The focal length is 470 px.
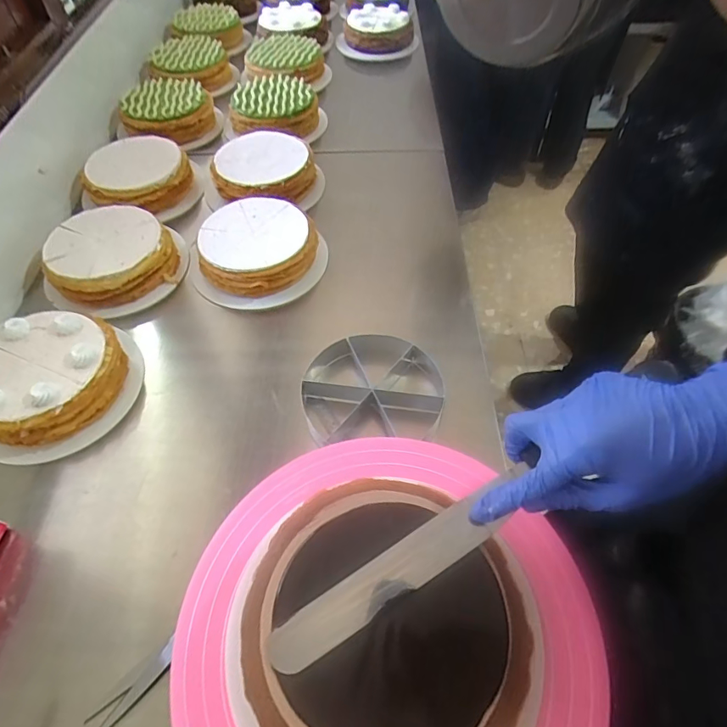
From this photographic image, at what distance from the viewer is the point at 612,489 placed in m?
0.272

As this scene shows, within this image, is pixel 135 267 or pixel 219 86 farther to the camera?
pixel 219 86

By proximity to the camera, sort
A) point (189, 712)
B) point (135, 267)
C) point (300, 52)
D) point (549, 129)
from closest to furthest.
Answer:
point (189, 712)
point (135, 267)
point (300, 52)
point (549, 129)

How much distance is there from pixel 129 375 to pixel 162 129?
565 mm

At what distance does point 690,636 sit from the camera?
0.336 m

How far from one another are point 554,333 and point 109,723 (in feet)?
4.757

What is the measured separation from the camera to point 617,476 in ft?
0.880

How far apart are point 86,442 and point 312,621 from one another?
1.403 feet

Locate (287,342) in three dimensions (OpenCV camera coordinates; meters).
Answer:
(-0.107, -0.030, 0.663)

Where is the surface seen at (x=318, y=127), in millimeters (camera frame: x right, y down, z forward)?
(-94, -494, 992)

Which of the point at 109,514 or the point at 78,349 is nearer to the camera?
the point at 109,514

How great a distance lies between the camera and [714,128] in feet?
2.133

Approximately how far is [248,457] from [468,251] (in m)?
1.357

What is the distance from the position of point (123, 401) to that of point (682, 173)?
0.863 m

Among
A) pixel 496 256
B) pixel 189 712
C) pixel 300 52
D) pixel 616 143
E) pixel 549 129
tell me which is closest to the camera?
pixel 189 712

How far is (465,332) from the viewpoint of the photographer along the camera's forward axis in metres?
0.658

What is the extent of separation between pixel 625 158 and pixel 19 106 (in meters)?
0.967

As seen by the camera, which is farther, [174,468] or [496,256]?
[496,256]

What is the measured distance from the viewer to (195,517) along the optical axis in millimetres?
513

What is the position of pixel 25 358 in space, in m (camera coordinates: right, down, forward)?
(-0.412, -0.006, 0.580)

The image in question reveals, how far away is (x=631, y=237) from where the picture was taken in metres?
0.805

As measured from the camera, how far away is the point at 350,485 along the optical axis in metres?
0.345

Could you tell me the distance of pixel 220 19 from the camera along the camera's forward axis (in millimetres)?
1196
